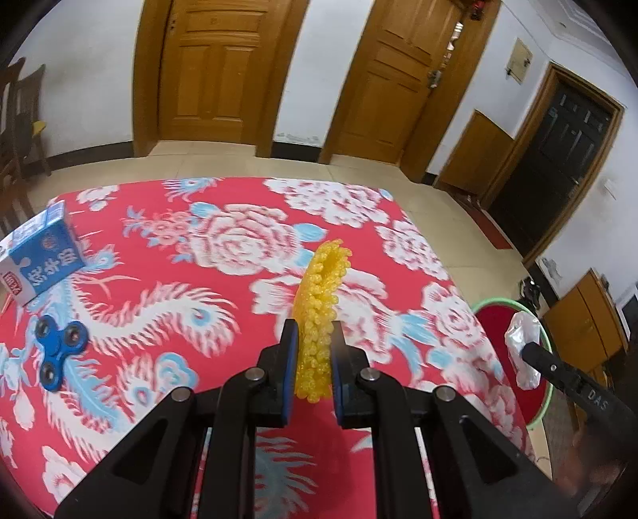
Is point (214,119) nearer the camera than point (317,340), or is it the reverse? Point (317,340).
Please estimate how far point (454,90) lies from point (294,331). About 2.17m.
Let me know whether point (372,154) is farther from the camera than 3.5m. No.
